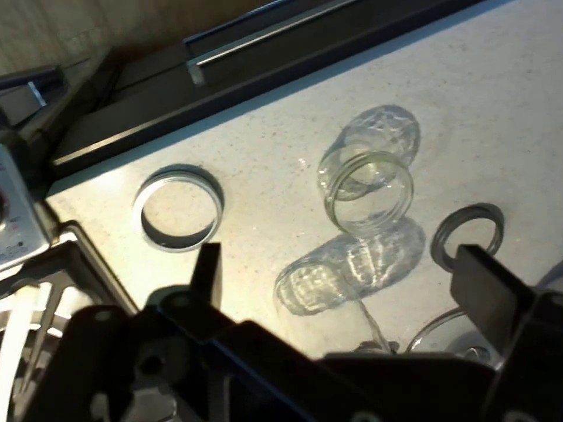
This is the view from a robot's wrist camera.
1. Does the camera see the spot at pixel (438, 82) from a shorter distance than the spot at pixel (228, 368)?
No
2. In three-dimensional space, how far apart are the spot at pixel (228, 368) and the spot at pixel (529, 215), in centimetres? No need to be exact. Say it as you would aloud.
Fifty-six centimetres
3. Who's closer to the camera, the spot at pixel (229, 399) or the spot at pixel (285, 61)?
The spot at pixel (229, 399)
4. quick q: the spot at pixel (529, 215) under 20 centimetres from the cam?
No
